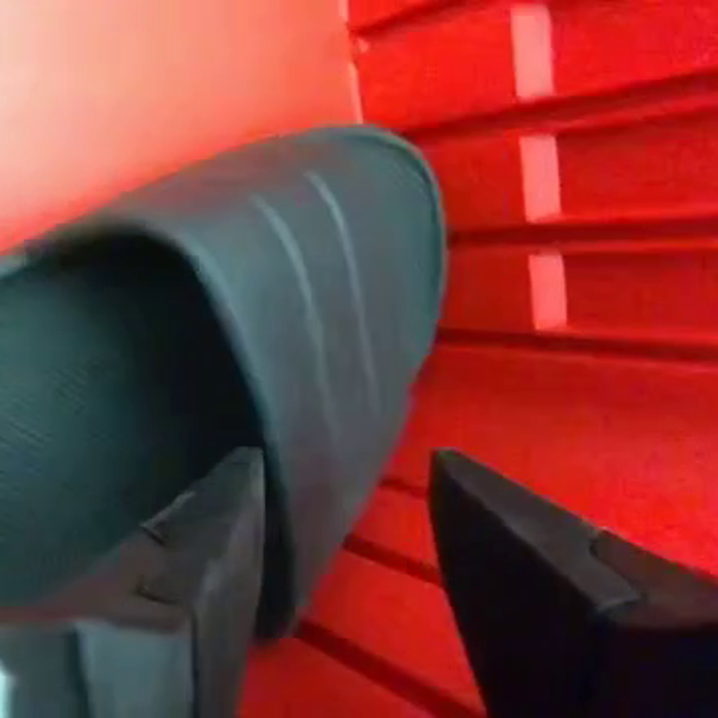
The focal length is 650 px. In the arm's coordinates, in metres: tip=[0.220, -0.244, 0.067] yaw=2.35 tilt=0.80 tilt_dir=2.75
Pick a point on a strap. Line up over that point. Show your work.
Strap: at (300, 399)
Spot straight below the gripper: (299, 461)
Error right in the picture ≈ 0.000 m
Error up in the picture ≈ 0.011 m
Picture right, in the arm's axes = (cos(yaw), sin(yaw)) = (cos(2.35), sin(2.35)) = (-0.703, 0.711)
Picture up, in the arm's axes = (-sin(yaw), cos(yaw)) = (-0.711, -0.703)
Move = error right · picture right + error up · picture up = 0.000 · (-0.703, 0.711) + 0.011 · (-0.711, -0.703) = (-0.008, -0.008) m
New position = tip + move = (0.220, -0.244) + (-0.008, -0.008) = (0.212, -0.252) m
Distance to move = √((-0.008)² + (-0.008)²) = 0.011 m
Lined up before moving (within 0.02 m)? 0.011 < 0.02, so yes
